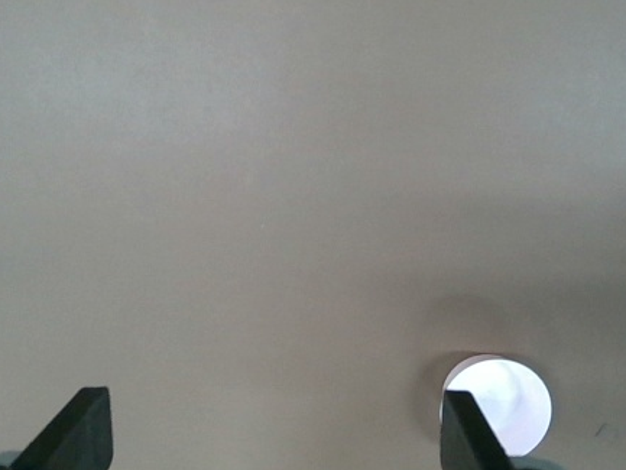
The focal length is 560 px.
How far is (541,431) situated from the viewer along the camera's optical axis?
0.627m

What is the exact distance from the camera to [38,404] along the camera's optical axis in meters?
0.664

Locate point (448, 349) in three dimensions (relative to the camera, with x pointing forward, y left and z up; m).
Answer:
(0.636, -0.153, -0.128)

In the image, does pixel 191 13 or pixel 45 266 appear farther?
pixel 45 266

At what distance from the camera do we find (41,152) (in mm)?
613

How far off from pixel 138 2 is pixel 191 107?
0.406 feet

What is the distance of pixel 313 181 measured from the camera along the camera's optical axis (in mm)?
609

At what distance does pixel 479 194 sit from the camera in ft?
1.984

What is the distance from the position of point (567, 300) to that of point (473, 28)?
1.026ft

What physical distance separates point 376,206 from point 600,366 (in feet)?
1.023

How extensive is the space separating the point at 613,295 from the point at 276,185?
1.280ft

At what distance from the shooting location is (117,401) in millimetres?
660

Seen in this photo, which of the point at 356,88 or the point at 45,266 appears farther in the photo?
the point at 45,266

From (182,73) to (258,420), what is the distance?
1.314 ft

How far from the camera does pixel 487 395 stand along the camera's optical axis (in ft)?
2.099

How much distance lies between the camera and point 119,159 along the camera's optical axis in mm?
612

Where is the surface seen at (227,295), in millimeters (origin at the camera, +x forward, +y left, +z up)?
(633, 96, -68)

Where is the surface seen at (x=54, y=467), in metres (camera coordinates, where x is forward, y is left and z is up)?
(0.120, 0.055, -0.049)

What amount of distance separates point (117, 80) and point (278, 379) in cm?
37.8

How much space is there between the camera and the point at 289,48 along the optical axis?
1.920ft
